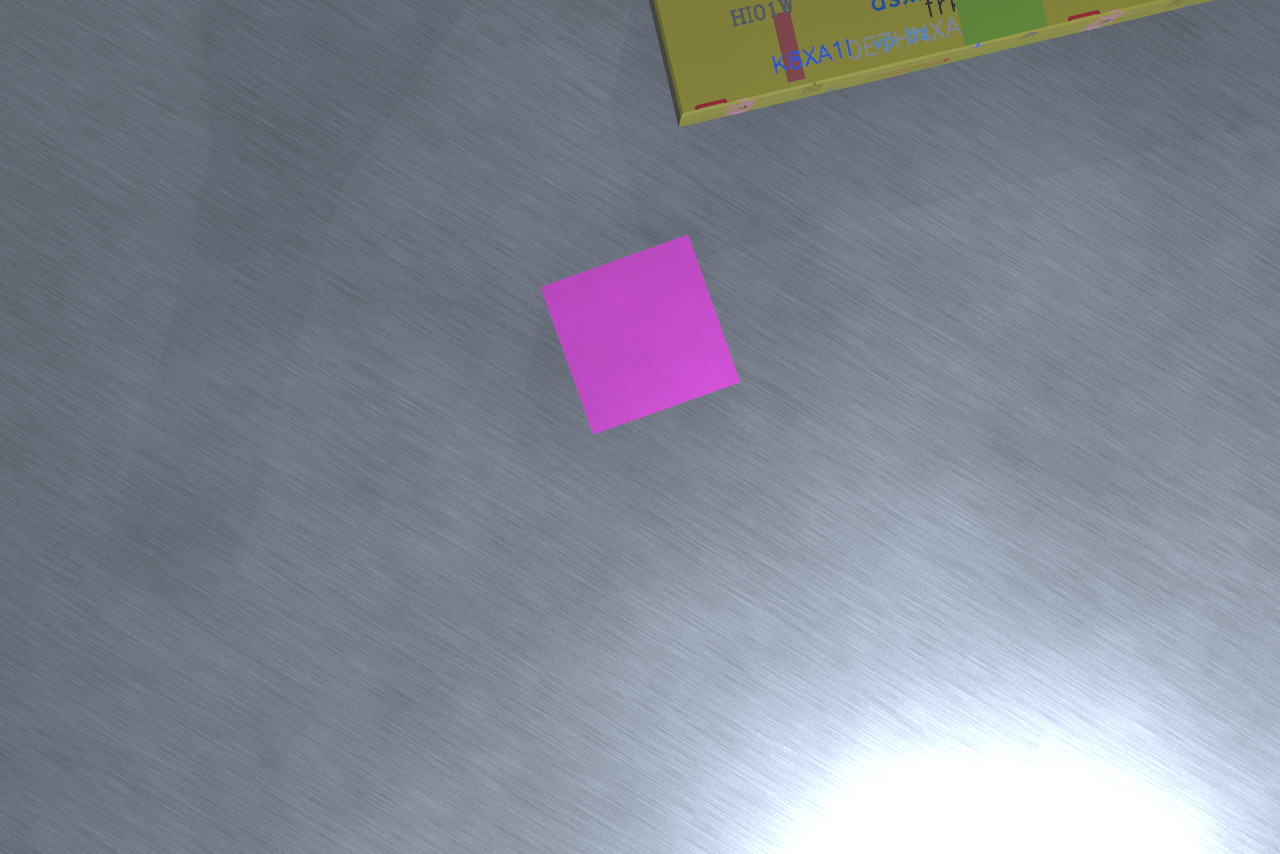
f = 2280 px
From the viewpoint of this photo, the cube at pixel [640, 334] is 60.5 cm away.
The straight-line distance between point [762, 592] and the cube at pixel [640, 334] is 9.1 cm.
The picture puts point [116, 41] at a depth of 64.3 cm.
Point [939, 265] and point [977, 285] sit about 1.2 cm from each other.
